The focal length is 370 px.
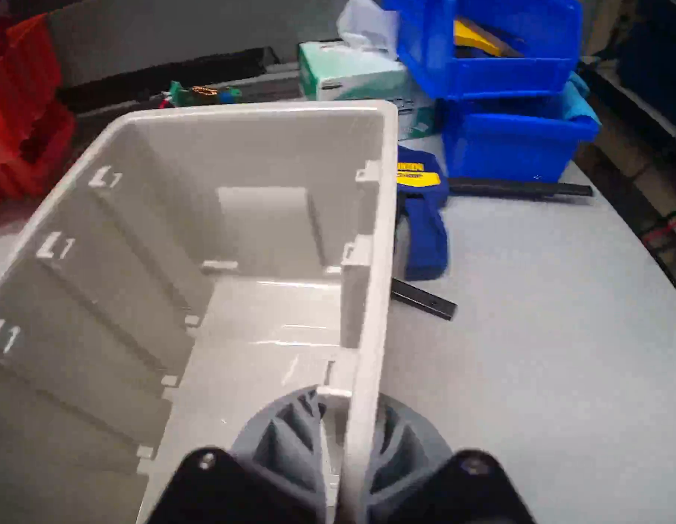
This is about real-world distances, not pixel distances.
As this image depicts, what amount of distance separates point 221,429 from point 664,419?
0.276 metres

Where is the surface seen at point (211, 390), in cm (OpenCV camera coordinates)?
(-7.4, 7.4, 20.2)

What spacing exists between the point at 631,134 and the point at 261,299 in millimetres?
553

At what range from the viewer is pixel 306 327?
0.223m

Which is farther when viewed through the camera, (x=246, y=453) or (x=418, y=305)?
(x=418, y=305)

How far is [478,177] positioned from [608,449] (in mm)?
223

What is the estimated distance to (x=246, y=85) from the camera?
47.8 cm

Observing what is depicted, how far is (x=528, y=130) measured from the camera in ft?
0.853

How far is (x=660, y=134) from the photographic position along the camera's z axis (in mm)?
399

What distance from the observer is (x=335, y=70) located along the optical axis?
322 mm

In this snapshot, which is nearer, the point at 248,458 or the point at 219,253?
the point at 248,458

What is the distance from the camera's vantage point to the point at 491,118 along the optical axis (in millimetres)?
258

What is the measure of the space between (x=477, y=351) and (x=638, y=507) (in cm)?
13.3

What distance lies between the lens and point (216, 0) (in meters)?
0.322

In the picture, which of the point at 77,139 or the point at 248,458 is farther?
the point at 77,139

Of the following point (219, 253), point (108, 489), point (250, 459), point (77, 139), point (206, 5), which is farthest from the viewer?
point (77, 139)

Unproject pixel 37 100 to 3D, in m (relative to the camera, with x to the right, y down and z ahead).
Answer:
(-0.267, -0.148, 0.283)

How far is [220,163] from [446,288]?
0.172 metres

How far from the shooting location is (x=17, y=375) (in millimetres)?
113

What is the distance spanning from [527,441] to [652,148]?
0.470 meters

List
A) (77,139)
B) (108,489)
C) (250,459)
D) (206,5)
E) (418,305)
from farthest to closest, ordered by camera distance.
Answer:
(77,139) → (206,5) → (418,305) → (108,489) → (250,459)

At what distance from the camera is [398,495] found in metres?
0.066

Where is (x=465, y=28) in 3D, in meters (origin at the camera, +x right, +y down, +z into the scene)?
(0.117, -0.217, 0.319)
